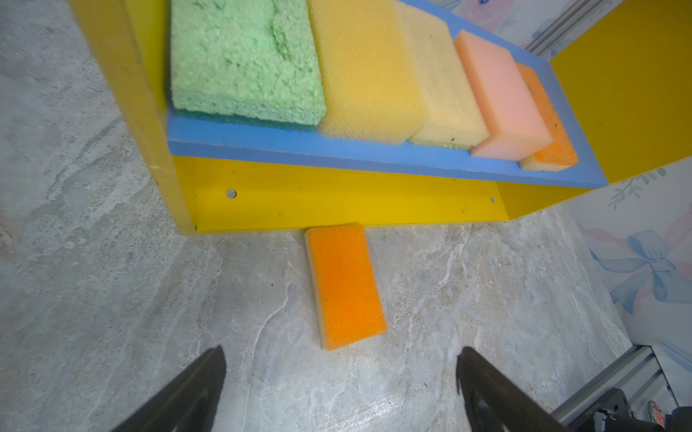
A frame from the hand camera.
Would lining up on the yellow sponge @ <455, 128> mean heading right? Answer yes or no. Yes
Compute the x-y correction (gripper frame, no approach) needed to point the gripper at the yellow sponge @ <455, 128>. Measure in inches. Move the gripper 3.3 in to the right and 2.6 in up.
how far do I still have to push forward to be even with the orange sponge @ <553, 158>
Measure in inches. About 6.6 in.
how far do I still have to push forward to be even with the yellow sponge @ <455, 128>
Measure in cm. The yellow sponge @ <455, 128>: 11.9 cm.
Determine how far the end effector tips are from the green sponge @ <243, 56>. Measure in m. It's 0.136 m.
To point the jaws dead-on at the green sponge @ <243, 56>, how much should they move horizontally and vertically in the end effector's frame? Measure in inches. To center the green sponge @ <243, 56> on the tool axis, the gripper moves 1.8 in to the left and 4.0 in up.
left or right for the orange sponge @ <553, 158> Right!
